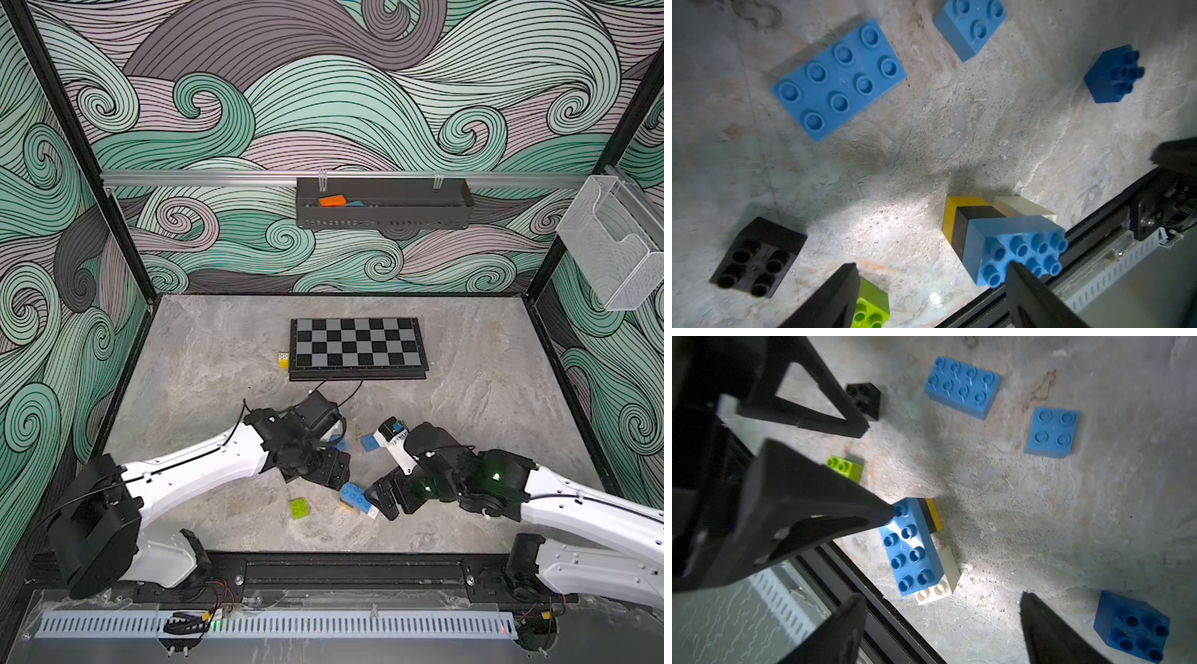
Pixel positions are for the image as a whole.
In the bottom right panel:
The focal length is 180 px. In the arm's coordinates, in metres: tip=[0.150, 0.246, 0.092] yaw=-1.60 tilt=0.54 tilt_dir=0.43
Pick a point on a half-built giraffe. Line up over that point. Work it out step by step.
Half-built giraffe: at (913, 545)
Going straight down, the gripper lands at: (963, 555)
Gap right in the picture ~ -0.031 m
Gap up in the picture ~ 0.018 m
Picture right, in the arm's axes = (cos(yaw), sin(yaw)) = (cos(-1.60), sin(-1.60)) = (-0.029, -1.000)
Picture up, in the arm's axes = (-sin(yaw), cos(yaw)) = (1.000, -0.029)
Move = gap right * picture right + gap up * picture up = -0.031 * (-0.029, -1.000) + 0.018 * (1.000, -0.029) = (0.019, 0.030) m
New position = tip + move = (0.150, 0.246) + (0.019, 0.030) = (0.169, 0.276) m
Length of the move = sqrt(0.019**2 + 0.030**2) = 0.036 m
Lined up before the move (within 0.02 m)? 0.036 >= 0.02, so no
